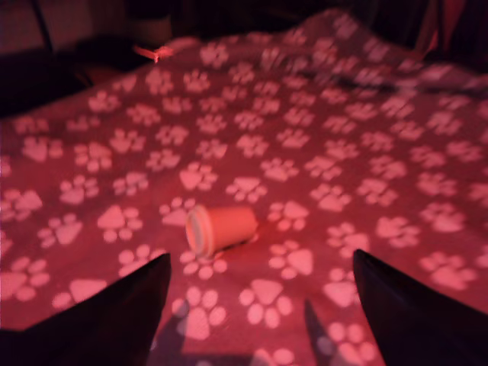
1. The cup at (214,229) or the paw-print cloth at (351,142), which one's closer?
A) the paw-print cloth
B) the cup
B
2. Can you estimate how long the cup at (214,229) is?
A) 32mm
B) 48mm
B
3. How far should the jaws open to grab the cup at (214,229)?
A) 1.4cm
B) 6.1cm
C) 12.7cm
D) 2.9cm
D
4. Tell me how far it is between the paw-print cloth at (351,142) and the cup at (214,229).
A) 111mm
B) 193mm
B
